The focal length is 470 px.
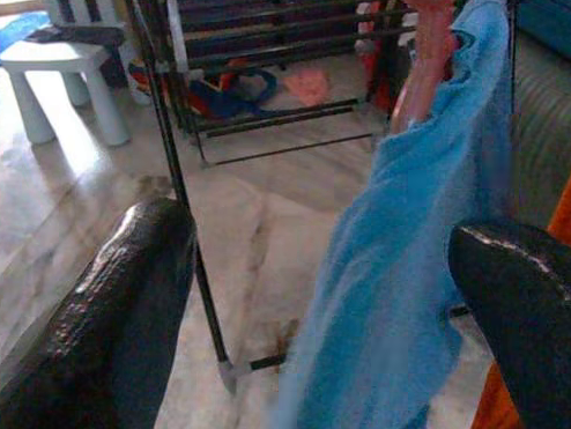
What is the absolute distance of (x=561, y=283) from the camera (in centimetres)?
6.7

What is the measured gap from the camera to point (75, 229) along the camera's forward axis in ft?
3.813

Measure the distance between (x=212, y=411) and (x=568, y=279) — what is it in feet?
2.749

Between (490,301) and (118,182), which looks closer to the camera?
(490,301)

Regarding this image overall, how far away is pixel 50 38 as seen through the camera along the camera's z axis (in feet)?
4.415

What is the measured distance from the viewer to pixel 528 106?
79.8 cm

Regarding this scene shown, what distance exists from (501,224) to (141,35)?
593mm

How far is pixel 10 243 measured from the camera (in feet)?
3.768

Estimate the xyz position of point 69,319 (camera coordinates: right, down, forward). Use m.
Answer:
(-0.028, 0.014, 0.063)

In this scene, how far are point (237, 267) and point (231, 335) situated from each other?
0.162 meters

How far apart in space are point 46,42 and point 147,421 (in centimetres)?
149.7

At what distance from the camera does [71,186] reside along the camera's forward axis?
1.283 metres

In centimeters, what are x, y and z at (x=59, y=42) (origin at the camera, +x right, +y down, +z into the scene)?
(-62.5, -47.8, 132.3)

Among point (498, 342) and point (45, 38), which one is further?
point (45, 38)

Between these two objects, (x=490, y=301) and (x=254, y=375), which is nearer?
(x=490, y=301)

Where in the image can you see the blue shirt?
(390,312)

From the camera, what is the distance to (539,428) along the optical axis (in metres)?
0.072

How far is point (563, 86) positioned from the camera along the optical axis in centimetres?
74.4
